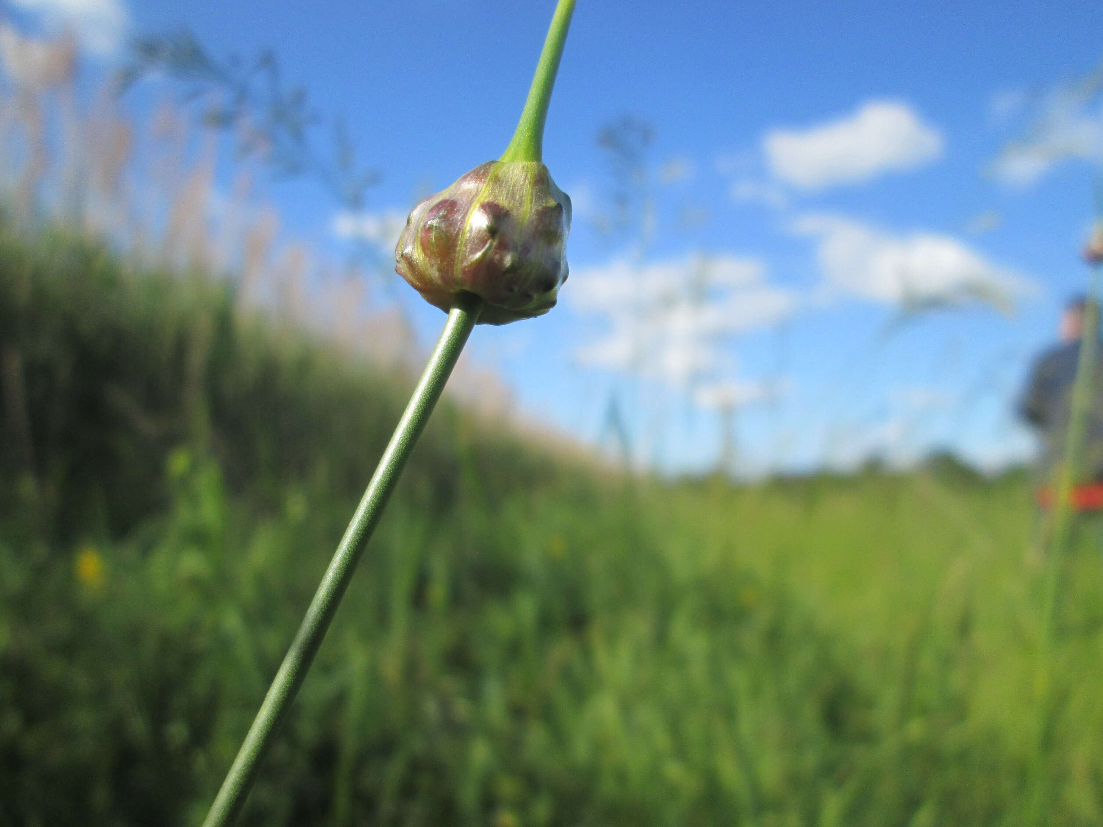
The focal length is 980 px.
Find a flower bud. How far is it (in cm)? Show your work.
Location: (490, 240)
Opposite edges: (399, 274), (569, 214)
Apparent size = √((569 − 399)² + (274 − 214)²) = 180 px
Physical size ≈ 1.4 cm
Depth = focal length × physical size ÷ apparent size = 980 × 1.4 ÷ 180 = 7.6 cm
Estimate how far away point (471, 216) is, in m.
0.075
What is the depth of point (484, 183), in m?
0.077
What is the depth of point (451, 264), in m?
0.074
